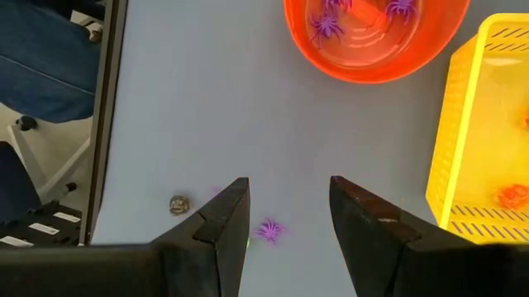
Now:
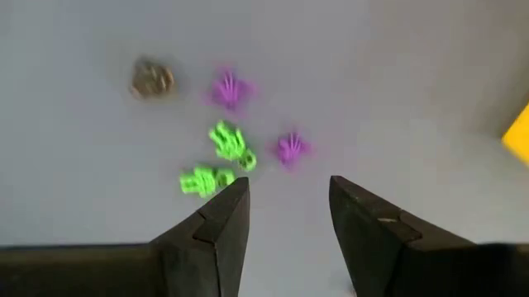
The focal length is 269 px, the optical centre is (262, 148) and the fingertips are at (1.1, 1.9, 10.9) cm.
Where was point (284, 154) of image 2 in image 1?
[266, 234]
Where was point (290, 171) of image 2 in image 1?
[274, 245]
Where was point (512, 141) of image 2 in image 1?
[429, 198]
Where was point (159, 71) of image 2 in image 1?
[183, 200]
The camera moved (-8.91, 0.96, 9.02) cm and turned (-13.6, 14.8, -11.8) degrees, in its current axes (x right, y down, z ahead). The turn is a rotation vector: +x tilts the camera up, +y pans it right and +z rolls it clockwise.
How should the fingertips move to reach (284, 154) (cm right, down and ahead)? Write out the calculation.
In image 1: (266, 234)
Lens distortion: small
Without the rotation = (266, 234) rotated by (13.6, -14.8, 11.8) degrees = (186, 161)
Parallax in x = 186 − 284 = -98 px
Pixels from centre = 186 − 262 = -76 px
Depth = (focal length × move right − pixels from centre × move ahead) ÷ parallax = (269 × (-8.91) − (-76) × 9.02) ÷ (-98) = (-2396.79 − (-685.52)) ÷ (-98) = -1711.27 ÷ (-98) = 17.5 cm
Right of the camera = (x − centre x) × depth ÷ focal length = (284 − 262) × 17.5 ÷ 269 = 1.4 cm
Down from the camera = (y − centre y) × depth ÷ focal length = (154 − 148) × 17.5 ÷ 269 = 0.4 cm
Offset = (right, down, depth) − fingertips = (1.4, 0.4, 17.5) − (1.1, 1.9, 10.9) = (0.3, -1.5, 6.6) cm
Between the fingers? no
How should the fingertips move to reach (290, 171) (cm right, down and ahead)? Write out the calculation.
In image 1: (274, 245)
Lens distortion: small
Without the rotation = (274, 245) rotated by (13.6, -14.8, 11.8) degrees = (192, 173)
Parallax in x = 192 − 290 = -98 px
Pixels from centre = 192 − 262 = -70 px
Depth = (focal length × move right − pixels from centre × move ahead) ÷ parallax = (269 × (-8.91) − (-70) × 9.02) ÷ (-98) = (-2396.79 − (-631.4)) ÷ (-98) = -1765.39 ÷ (-98) = 18.0 cm
Right of the camera = (x − centre x) × depth ÷ focal length = (290 − 262) × 18.0 ÷ 269 = 1.9 cm
Down from the camera = (y − centre y) × depth ÷ focal length = (171 − 148) × 18.0 ÷ 269 = 1.5 cm
Offset = (right, down, depth) − fingertips = (1.9, 1.5, 18.0) − (1.1, 1.9, 10.9) = (0.8, -0.4, 7.1) cm
Between the fingers? no
